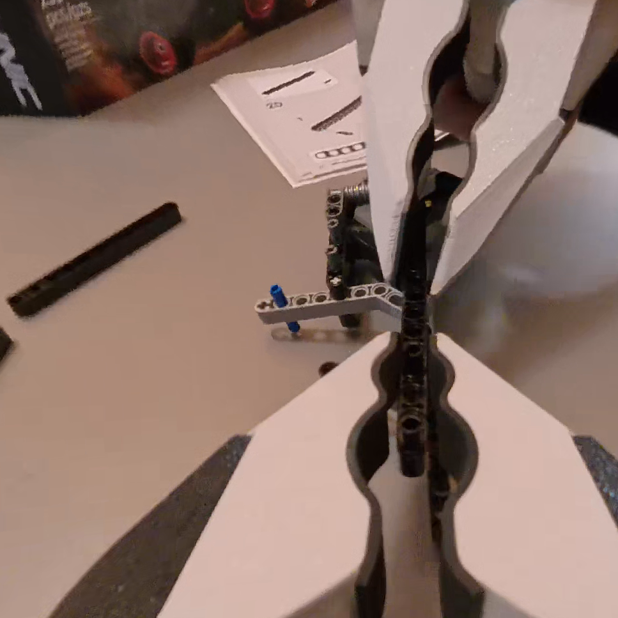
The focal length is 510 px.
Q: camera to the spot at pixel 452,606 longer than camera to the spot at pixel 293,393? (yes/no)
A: No.
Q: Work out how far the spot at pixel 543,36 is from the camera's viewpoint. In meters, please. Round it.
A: 0.16 m.
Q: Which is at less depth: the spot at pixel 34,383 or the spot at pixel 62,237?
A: The spot at pixel 34,383.
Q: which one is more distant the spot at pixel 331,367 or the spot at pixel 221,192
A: The spot at pixel 221,192.
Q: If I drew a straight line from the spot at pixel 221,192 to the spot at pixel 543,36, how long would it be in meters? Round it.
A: 0.19 m.
